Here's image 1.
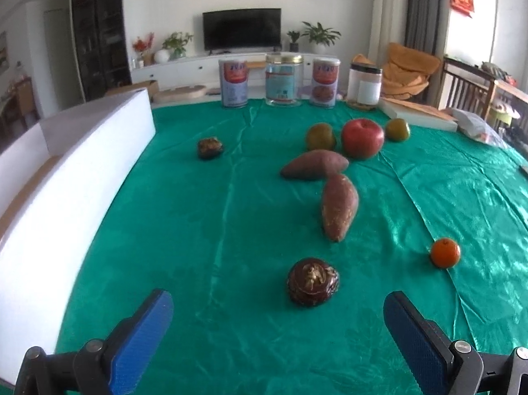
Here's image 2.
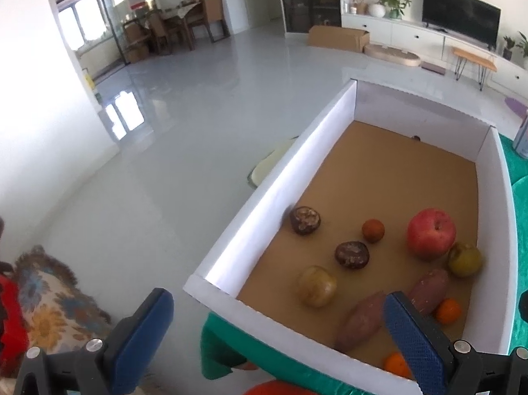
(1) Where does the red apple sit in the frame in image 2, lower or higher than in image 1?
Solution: Lower.
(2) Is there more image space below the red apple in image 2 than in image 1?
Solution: No.
